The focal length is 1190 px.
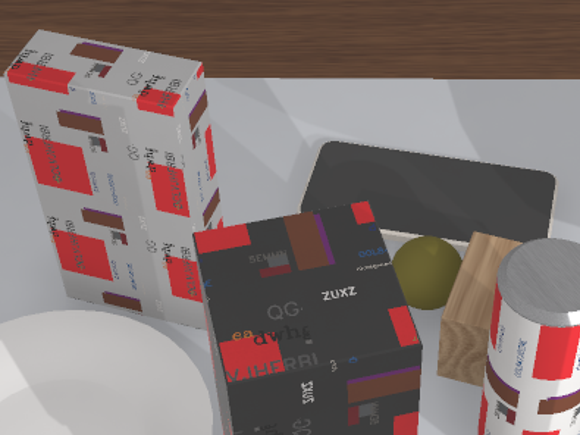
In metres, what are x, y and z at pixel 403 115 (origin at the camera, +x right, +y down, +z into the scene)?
(0.077, -0.069, 0.812)

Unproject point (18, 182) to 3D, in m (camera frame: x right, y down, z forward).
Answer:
(-0.173, -0.022, 0.781)

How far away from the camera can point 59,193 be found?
0.643 meters

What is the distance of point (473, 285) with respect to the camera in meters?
0.634

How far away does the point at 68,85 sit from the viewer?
583mm

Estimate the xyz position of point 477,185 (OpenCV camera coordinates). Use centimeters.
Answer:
(11.9, -2.0, 74.9)

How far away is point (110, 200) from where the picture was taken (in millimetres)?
633

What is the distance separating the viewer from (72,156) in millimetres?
618

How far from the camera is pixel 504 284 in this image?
0.527 metres

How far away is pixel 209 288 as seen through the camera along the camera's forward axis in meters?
0.447

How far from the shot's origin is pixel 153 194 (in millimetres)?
618

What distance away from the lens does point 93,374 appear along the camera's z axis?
66.2 cm
